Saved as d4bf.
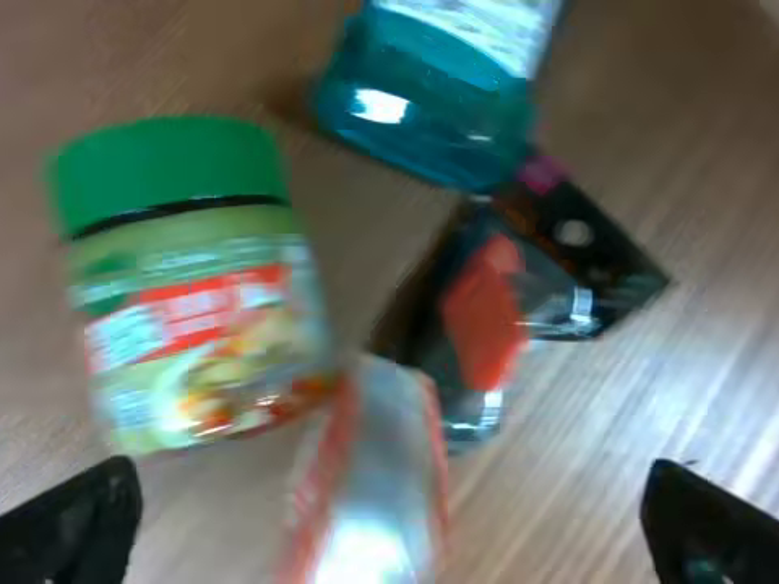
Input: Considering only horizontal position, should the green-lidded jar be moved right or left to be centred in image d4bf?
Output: Right
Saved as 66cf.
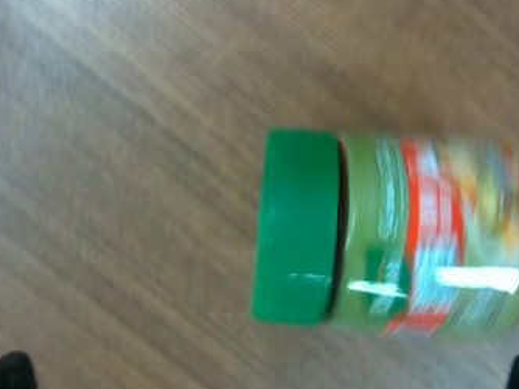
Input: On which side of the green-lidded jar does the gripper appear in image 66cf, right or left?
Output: Left
